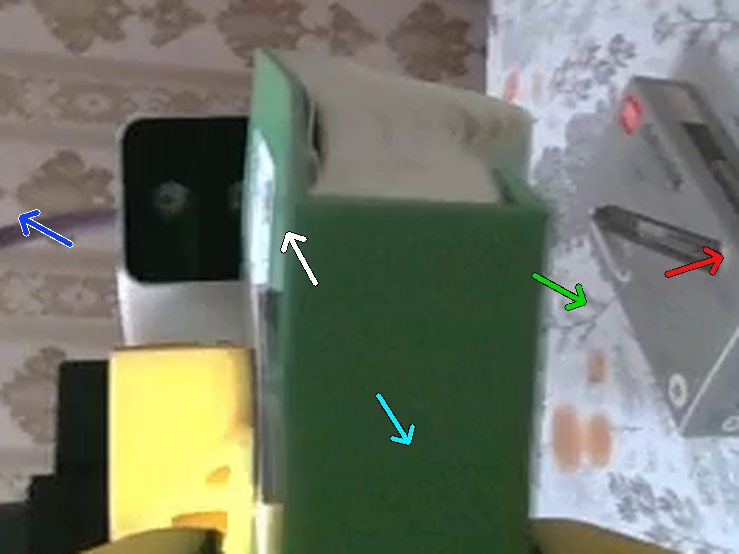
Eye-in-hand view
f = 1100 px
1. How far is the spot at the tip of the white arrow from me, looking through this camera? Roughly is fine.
70 millimeters.
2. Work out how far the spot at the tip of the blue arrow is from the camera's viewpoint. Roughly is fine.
782 millimeters.
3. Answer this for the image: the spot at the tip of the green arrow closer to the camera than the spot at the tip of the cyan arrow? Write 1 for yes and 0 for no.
0
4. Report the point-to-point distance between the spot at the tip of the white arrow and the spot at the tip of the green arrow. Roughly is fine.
582 millimeters.
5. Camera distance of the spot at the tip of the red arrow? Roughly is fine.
447 millimeters.
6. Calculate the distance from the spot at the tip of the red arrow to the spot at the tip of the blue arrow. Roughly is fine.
516 millimeters.
